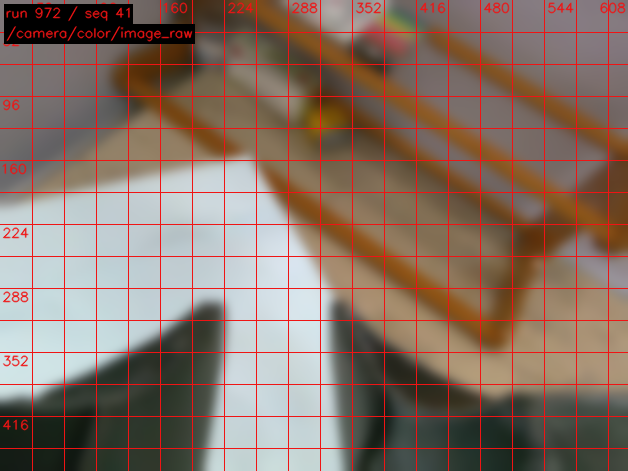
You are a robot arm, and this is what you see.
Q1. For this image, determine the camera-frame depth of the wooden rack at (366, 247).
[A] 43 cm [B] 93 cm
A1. A

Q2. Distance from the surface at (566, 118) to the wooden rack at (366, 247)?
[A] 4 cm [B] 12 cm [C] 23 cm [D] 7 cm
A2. C

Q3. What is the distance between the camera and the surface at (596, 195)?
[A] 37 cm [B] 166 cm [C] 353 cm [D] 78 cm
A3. A

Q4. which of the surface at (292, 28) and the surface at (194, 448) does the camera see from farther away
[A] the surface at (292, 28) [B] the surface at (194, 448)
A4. A

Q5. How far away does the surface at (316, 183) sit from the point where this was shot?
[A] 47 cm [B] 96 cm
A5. A

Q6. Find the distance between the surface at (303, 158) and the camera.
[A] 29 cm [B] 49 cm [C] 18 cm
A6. B

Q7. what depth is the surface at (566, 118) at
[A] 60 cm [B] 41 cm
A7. B

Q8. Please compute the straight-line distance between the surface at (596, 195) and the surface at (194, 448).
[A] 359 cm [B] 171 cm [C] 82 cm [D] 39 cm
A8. D

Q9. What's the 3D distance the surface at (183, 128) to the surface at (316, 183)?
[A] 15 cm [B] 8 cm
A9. A

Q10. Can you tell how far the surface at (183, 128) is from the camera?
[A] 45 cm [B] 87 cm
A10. A

